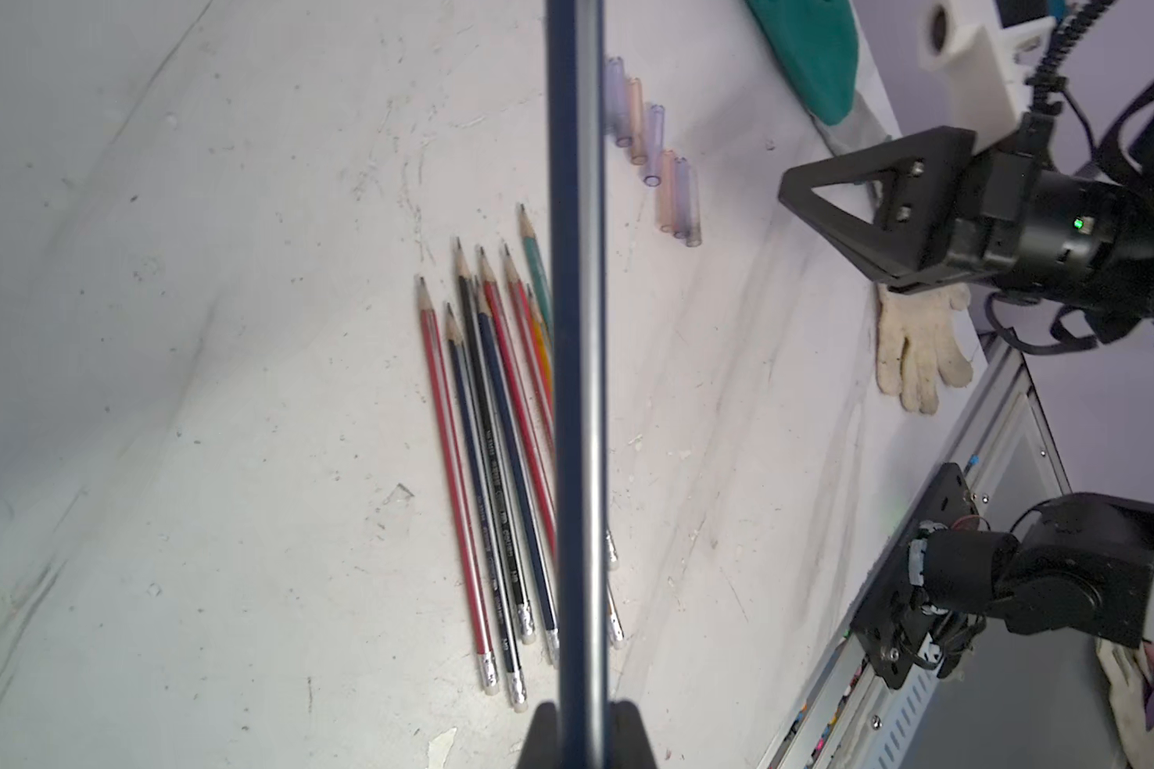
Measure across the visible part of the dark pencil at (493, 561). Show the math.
Real span: about 18.6 cm
Edge pixels: (450, 305), (519, 710)
Apparent span = sqrt((519 - 450)^2 + (710 - 305)^2) = 411 px
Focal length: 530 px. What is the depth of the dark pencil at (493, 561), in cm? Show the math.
Distance = focal length * real span / apparent span = 530 * 18.6 / 411 = 24.0 cm
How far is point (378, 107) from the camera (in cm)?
24.5
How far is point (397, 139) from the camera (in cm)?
24.9
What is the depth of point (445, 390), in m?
0.247
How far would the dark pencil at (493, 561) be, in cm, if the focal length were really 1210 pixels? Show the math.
Distance = focal length * real span / apparent span = 1210 * 18.6 / 411 = 54.8 cm
